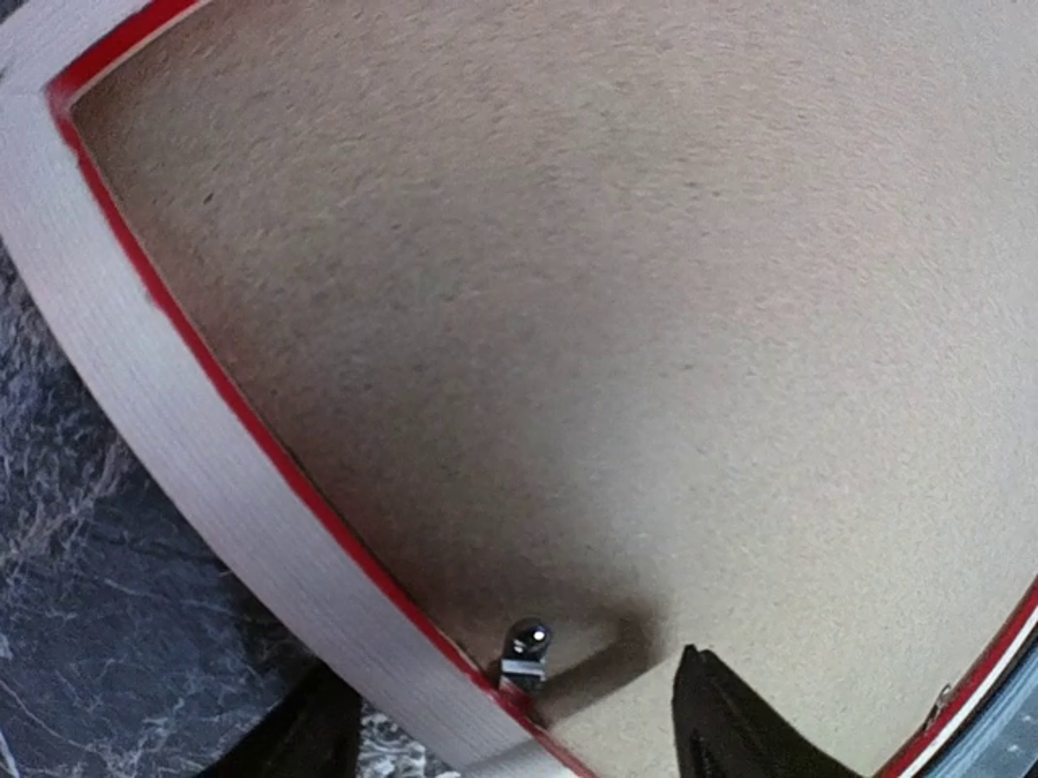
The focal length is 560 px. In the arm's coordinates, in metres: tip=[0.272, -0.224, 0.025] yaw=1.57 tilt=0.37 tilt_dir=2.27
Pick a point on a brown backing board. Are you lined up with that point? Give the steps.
Brown backing board: pixel (633, 308)
Spot straight below the gripper: (512, 673)
Gap right in the image ~ 0.021 m
Gap up in the image ~ 0.067 m
Image right, in the arm's axes = (cos(yaw), sin(yaw)) = (cos(1.57), sin(1.57)) = (0.001, 1.000)
Image up, in the arm's axes = (-sin(yaw), cos(yaw)) = (-1.000, 0.001)
Move = gap right * image right + gap up * image up = 0.021 * (0.001, 1.000) + 0.067 * (-1.000, 0.001) = (-0.067, 0.021) m
New position = tip + move = (0.272, -0.224) + (-0.067, 0.021) = (0.205, -0.203) m
Length of the move = sqrt((-0.067)**2 + 0.021**2) = 0.070 m
Lined up (within 0.02 m)? 0.070 >= 0.02, so no
